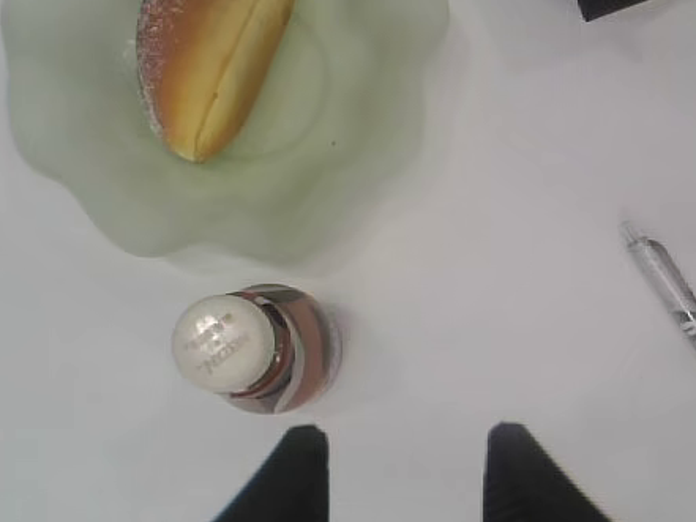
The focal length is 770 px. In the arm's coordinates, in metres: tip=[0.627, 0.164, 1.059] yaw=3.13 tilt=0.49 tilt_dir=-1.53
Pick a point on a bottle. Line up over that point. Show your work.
Bottle: at (258, 346)
Going straight down, the gripper lands at: (411, 403)
Offset right in the picture ≈ -0.050 m
Offset up in the picture ≈ 0.024 m
Picture right, in the arm's axes = (cos(yaw), sin(yaw)) = (cos(3.13), sin(3.13)) = (-1.000, 0.012)
Picture up, in the arm's axes = (-sin(yaw), cos(yaw)) = (-0.012, -1.000)
Move = offset right × picture right + offset up × picture up = -0.050 × (-1.000, 0.012) + 0.024 × (-0.012, -1.000) = (0.050, -0.025) m
Goal = tip + move = (0.627, 0.164) + (0.050, -0.025) = (0.677, 0.139) m
Length of the move = √(0.050² + (-0.025)²) = 0.056 m
Already lined up (within 0.02 m)? 0.056 ≥ 0.02, so no
